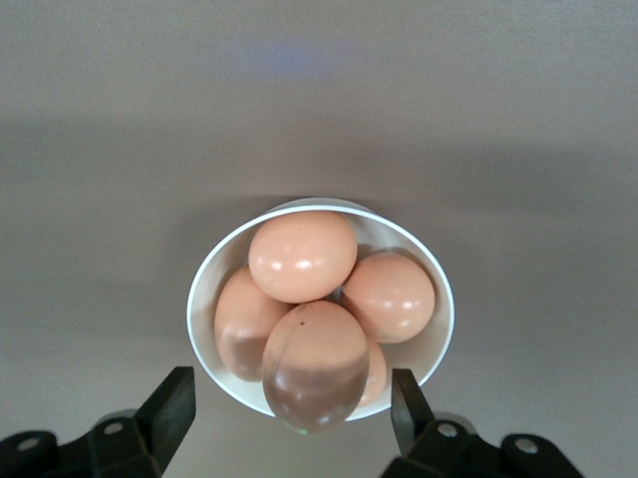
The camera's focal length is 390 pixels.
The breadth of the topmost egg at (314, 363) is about 1.7 in.
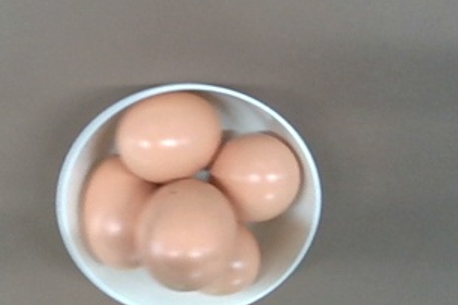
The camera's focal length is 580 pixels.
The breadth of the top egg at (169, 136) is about 1.8 in.
